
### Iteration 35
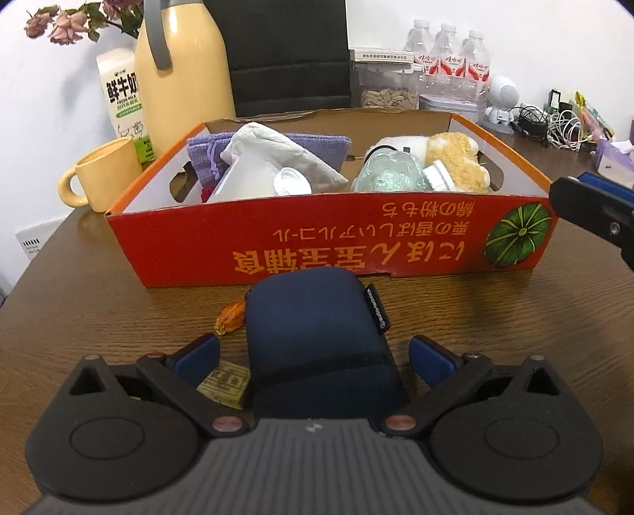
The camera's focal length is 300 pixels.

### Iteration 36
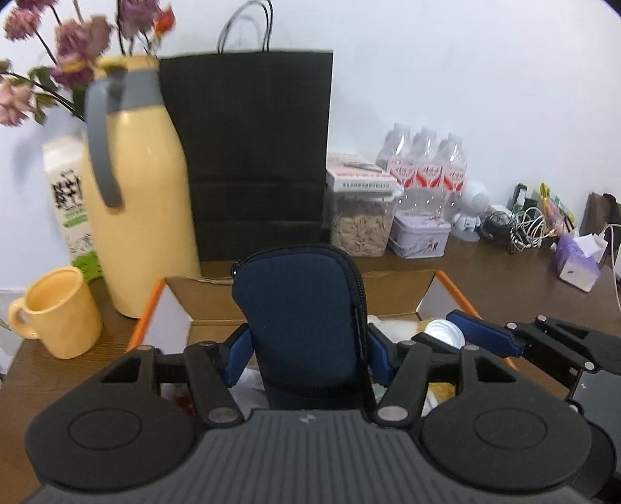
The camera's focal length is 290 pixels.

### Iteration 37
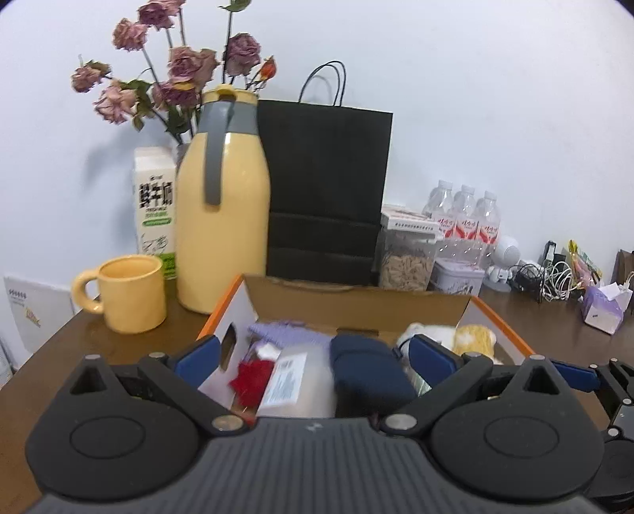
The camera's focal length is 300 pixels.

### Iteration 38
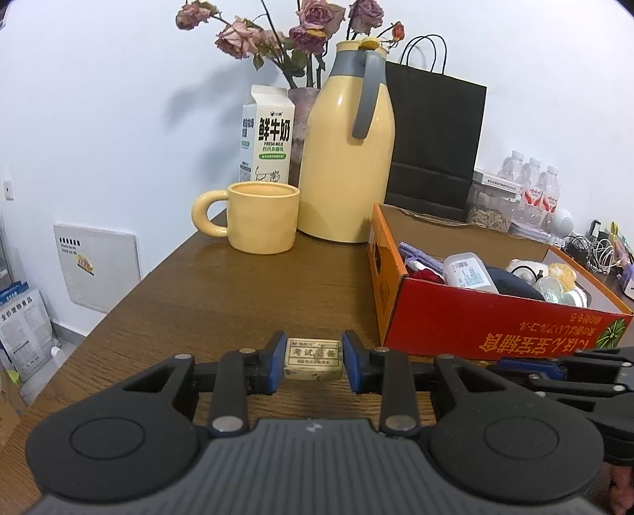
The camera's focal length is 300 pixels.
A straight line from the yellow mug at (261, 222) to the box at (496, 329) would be 27.6 centimetres long.
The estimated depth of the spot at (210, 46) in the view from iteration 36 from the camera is 37.1 centimetres.
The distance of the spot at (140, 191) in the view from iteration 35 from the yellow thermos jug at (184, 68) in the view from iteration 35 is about 21.3 centimetres.
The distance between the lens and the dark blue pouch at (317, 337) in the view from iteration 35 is 13.3 centimetres.
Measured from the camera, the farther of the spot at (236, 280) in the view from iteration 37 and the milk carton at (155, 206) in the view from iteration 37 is the milk carton at (155, 206) in the view from iteration 37.
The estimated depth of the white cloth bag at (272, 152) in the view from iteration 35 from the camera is 21.9 centimetres.
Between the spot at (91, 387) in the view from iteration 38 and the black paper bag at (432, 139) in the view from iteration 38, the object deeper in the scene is the black paper bag at (432, 139) in the view from iteration 38.
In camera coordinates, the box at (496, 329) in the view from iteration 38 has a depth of 20.5 centimetres.
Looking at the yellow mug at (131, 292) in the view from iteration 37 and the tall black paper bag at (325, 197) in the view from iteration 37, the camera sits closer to the yellow mug.
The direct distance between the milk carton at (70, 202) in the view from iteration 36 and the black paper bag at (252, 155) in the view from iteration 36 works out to 28.3 centimetres.
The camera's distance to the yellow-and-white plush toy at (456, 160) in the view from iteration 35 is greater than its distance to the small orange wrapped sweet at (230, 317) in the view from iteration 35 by 5.7 centimetres.
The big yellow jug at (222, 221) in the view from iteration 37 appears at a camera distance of 35.3 centimetres.
